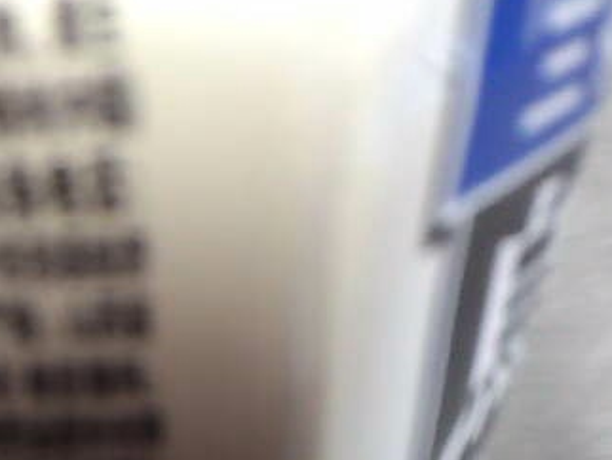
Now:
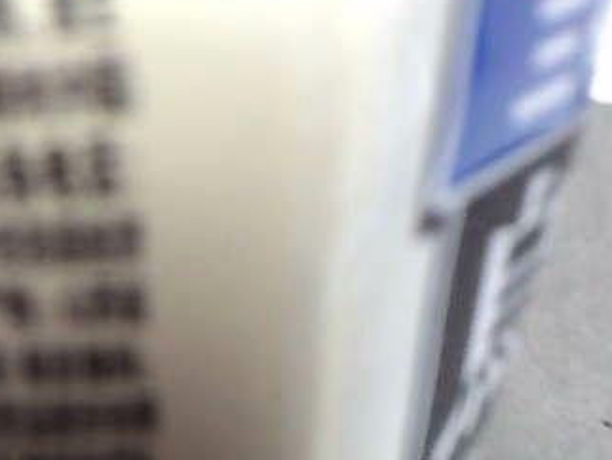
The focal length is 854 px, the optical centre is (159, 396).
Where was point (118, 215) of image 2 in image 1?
moved
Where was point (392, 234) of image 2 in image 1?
moved
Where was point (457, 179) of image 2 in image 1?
moved
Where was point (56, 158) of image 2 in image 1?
moved
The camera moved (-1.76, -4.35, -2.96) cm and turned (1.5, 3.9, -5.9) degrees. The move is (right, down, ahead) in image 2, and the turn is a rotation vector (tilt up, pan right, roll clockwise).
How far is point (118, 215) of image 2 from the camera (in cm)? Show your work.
Same point in image 1: it moved, so can't triangulate
Depth by eye: about 4.5 cm
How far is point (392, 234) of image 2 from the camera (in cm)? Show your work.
Same point in image 1: it moved, so can't triangulate
Depth by eye: about 5.2 cm
